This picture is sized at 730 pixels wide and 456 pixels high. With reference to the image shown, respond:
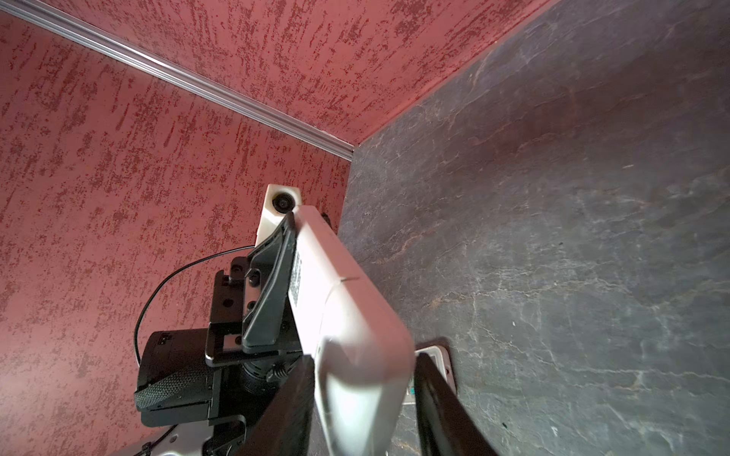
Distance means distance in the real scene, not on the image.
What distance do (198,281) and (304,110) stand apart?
18.66 inches

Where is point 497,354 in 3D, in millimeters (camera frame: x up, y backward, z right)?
(-129, -266, 142)

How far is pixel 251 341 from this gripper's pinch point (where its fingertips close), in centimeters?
9.6

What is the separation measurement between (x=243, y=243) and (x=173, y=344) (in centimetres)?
46.9

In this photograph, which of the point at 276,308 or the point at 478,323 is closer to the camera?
the point at 276,308

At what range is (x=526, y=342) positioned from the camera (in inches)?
9.64

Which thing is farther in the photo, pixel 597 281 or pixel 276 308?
pixel 597 281

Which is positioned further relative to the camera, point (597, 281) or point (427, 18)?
point (427, 18)

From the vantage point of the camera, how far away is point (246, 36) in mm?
482

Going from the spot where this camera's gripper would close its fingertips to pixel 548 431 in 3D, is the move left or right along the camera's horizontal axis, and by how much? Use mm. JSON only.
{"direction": "right", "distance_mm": 159}

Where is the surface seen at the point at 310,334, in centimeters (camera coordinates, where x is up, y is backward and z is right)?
(-4.6, -11.2, -2.2)

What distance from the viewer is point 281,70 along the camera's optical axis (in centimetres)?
55.1

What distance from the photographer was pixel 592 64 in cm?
25.3

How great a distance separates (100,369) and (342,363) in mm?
713

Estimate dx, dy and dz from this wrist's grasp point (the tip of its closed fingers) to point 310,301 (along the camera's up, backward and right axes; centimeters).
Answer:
(1.6, -2.3, -2.2)

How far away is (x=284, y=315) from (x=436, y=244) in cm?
26.1

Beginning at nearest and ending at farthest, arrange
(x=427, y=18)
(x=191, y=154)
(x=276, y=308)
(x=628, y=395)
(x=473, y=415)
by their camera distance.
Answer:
(x=276, y=308)
(x=628, y=395)
(x=473, y=415)
(x=427, y=18)
(x=191, y=154)

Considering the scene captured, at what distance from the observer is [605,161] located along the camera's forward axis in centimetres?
22.6

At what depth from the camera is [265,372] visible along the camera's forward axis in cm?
21.4

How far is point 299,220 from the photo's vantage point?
0.153 metres

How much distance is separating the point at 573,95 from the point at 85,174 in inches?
32.80

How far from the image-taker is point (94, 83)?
55.0 cm

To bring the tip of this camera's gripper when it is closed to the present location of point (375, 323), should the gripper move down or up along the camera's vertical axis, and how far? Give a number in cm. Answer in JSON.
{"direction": "up", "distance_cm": 2.1}

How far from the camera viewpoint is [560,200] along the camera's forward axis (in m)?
0.249

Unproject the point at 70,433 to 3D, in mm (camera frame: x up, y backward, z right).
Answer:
(-378, -487, -552)

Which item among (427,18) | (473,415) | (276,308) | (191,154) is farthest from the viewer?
(191,154)
